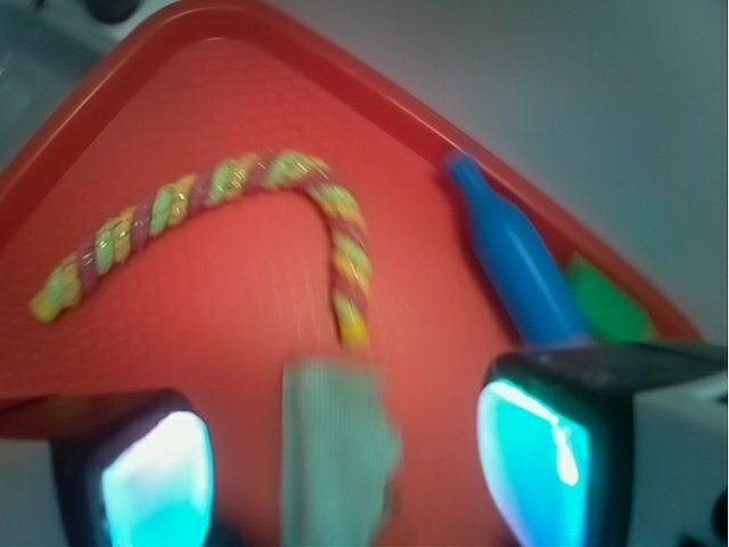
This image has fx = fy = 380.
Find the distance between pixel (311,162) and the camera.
18.8 centimeters
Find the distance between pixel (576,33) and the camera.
24.8 centimeters
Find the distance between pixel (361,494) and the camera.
14.1 centimeters
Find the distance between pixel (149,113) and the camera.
19.1 centimeters
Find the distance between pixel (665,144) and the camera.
24.7 centimeters
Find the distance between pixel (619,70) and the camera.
25.0 centimeters
